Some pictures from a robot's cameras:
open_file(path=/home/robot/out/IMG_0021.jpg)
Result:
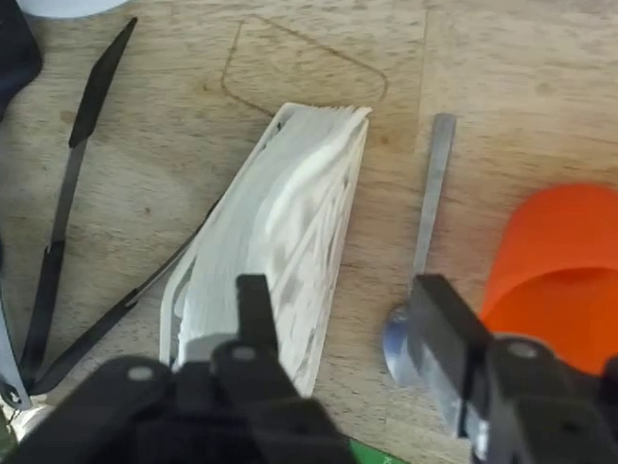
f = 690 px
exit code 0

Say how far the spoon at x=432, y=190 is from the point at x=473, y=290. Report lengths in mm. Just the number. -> 60
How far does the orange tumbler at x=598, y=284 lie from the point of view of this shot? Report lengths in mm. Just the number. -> 333
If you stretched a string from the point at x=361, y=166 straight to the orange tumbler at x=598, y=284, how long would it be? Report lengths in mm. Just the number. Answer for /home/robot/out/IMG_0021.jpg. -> 118
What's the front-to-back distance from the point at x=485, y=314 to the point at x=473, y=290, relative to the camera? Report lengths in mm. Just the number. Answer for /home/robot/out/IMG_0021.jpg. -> 94
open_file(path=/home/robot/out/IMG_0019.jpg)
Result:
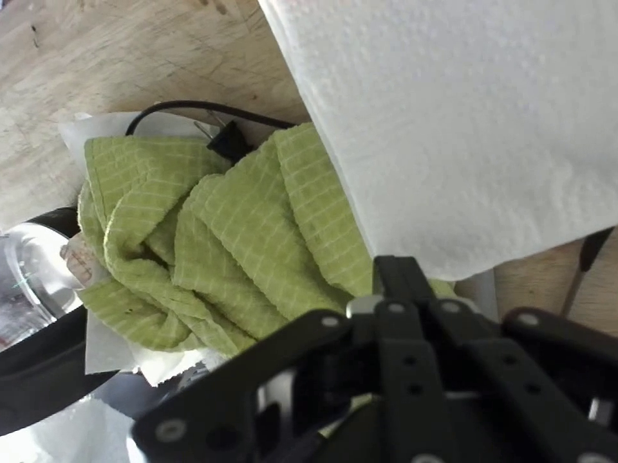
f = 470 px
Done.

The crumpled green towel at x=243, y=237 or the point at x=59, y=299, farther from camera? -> point at x=59, y=299
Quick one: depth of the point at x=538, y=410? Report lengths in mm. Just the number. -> 82
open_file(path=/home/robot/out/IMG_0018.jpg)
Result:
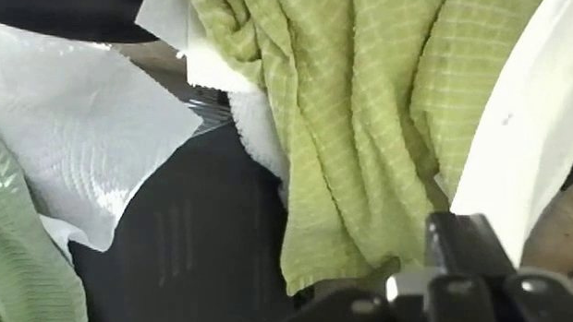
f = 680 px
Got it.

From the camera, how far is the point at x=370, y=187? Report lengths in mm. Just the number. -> 449
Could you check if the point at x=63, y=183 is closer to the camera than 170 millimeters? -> No.
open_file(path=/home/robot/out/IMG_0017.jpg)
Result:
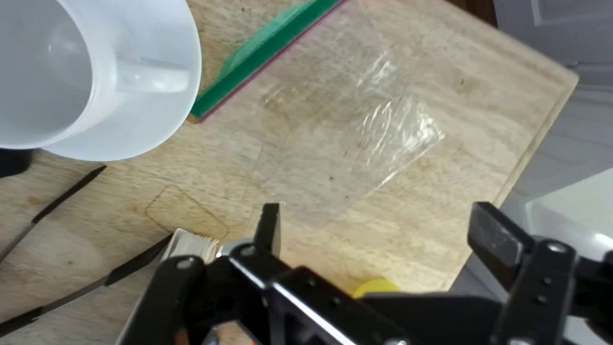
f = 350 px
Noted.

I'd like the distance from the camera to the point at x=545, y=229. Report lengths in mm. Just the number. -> 466
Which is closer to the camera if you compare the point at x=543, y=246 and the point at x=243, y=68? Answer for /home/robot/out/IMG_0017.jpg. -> point at x=543, y=246
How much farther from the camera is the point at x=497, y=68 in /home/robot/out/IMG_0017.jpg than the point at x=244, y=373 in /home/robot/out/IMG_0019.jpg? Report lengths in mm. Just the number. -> 219
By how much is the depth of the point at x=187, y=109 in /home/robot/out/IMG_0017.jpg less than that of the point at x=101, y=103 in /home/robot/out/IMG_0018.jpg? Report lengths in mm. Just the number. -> 103
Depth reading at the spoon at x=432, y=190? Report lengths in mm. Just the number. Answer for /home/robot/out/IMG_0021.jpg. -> 335
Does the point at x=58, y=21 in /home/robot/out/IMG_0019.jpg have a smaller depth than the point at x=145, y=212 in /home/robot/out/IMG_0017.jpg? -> No.
